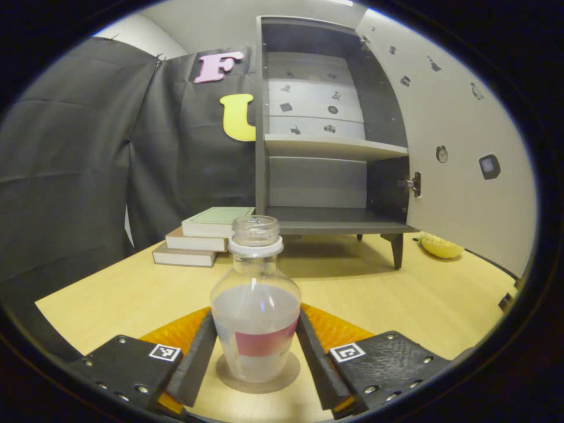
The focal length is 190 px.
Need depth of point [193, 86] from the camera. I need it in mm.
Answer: about 775 millimeters
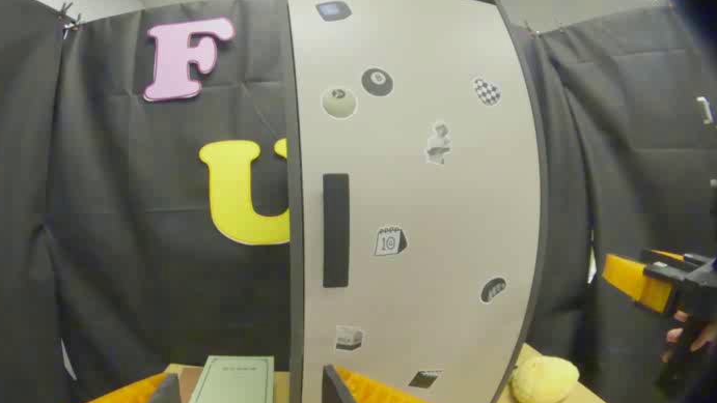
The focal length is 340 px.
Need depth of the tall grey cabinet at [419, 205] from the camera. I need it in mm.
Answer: about 418 millimeters
